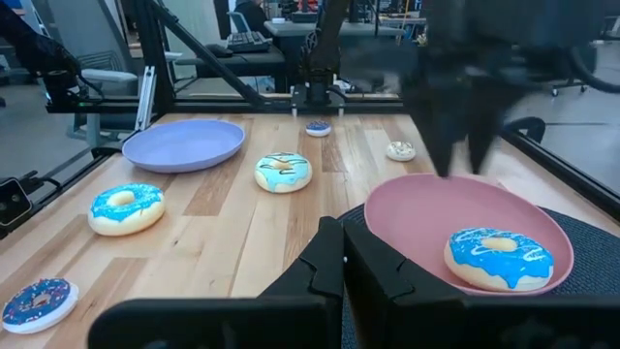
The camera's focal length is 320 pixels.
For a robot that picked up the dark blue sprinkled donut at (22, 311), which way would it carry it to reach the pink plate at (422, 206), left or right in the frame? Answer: Right
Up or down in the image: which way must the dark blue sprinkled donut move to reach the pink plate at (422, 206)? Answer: Up
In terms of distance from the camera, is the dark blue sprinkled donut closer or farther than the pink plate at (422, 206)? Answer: Closer
